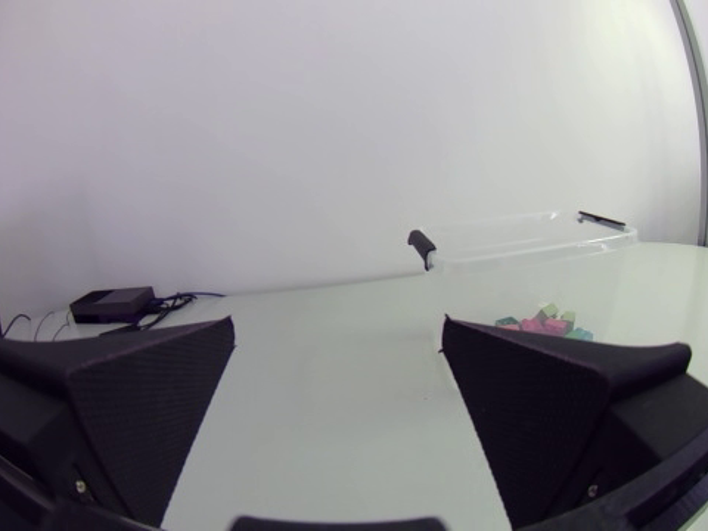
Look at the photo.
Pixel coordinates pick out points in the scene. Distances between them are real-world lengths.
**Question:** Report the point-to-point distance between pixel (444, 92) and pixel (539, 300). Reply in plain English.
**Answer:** Just about 57.4 cm.

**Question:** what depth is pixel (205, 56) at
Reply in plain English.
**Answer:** Around 64.2 cm.

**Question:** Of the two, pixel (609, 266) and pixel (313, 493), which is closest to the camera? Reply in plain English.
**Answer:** Should be pixel (313, 493).

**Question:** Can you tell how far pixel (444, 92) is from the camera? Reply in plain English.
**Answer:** It's roughly 69.4 cm from the lens.

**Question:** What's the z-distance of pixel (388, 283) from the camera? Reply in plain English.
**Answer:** Its depth is about 77.9 cm.

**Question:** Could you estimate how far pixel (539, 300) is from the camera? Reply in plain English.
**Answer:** Roughly 33.4 cm.

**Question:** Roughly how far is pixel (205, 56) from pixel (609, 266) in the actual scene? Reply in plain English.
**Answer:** 90.4 cm

